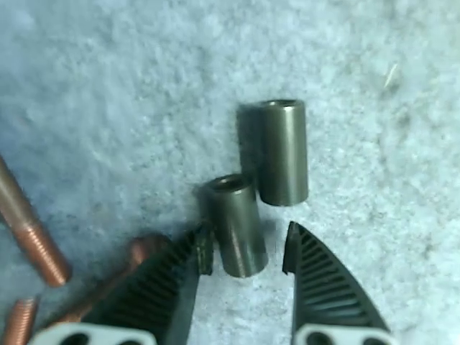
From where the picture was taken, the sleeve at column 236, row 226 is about 11 cm away.
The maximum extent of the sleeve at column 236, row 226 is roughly 4 cm.
